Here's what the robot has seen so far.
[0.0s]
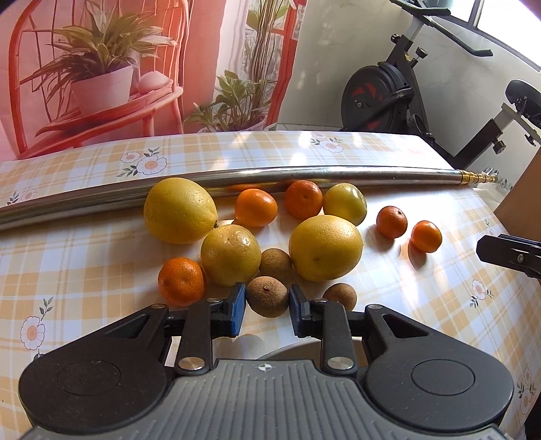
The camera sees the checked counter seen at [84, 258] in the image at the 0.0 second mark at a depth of 18.7 cm.
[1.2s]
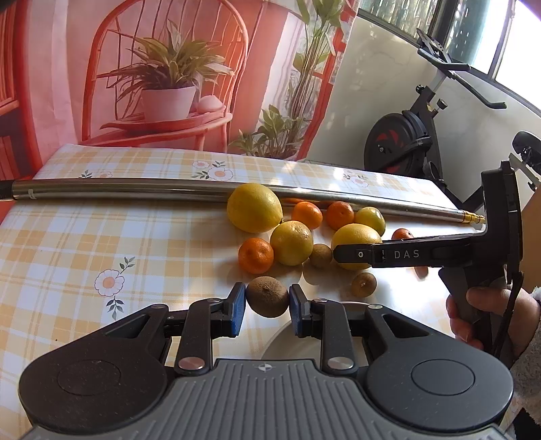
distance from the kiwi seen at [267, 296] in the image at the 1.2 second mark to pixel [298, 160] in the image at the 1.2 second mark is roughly 103.4 cm
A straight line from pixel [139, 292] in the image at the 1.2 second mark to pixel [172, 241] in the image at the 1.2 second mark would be 7.1 cm long.
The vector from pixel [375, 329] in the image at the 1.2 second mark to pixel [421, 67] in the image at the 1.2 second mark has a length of 175.8 cm.
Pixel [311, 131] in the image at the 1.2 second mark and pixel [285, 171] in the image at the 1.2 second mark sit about 68.7 cm from each other.
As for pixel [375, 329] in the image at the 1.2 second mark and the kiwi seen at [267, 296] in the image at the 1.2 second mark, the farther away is the kiwi seen at [267, 296] in the image at the 1.2 second mark.
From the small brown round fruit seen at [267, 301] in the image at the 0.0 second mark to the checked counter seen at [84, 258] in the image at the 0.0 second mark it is 17.2 cm.
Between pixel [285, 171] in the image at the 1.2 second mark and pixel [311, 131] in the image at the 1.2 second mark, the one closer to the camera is pixel [285, 171] in the image at the 1.2 second mark.
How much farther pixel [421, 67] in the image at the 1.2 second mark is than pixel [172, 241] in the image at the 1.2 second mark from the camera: 86.4 cm.
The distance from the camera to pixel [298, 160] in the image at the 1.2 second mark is 110.3 cm.
